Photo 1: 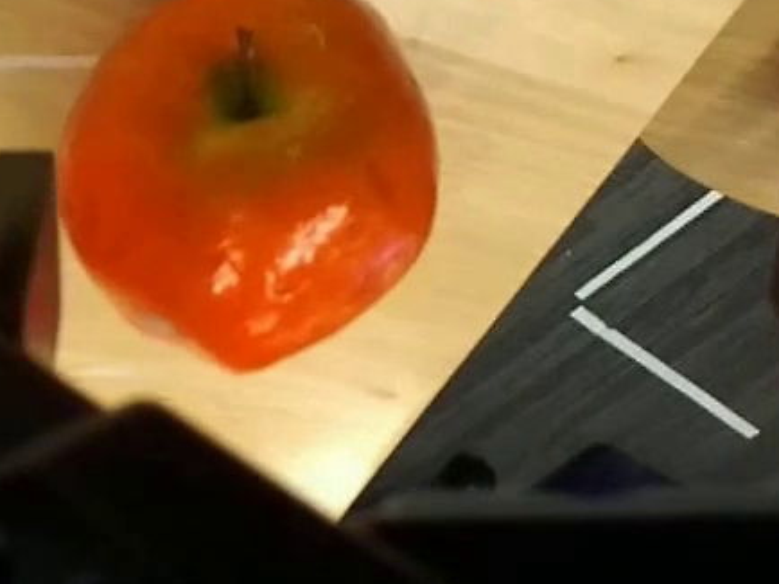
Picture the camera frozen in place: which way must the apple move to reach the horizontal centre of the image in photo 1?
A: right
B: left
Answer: A: right
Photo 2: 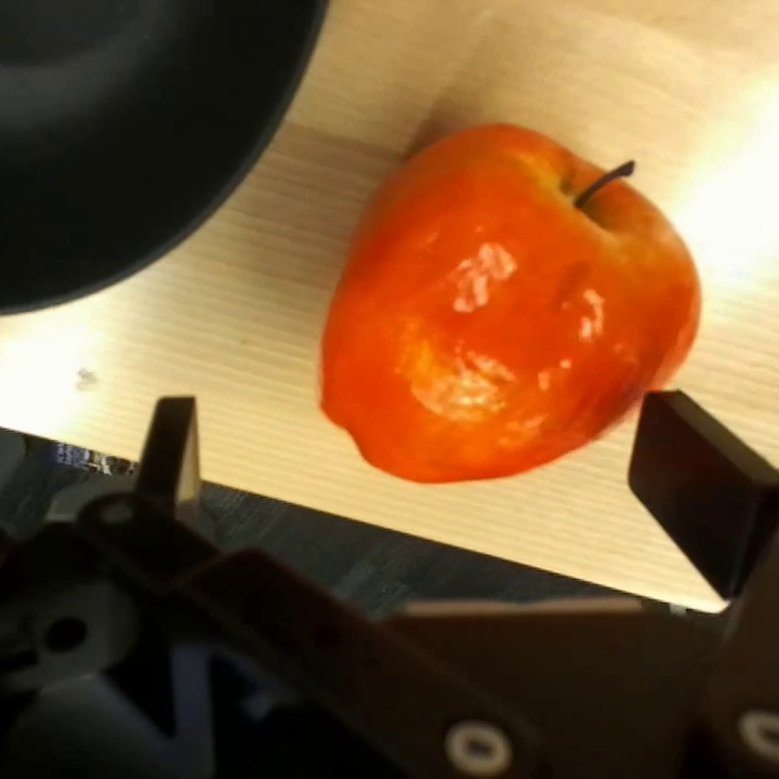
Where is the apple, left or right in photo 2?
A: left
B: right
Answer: B: right
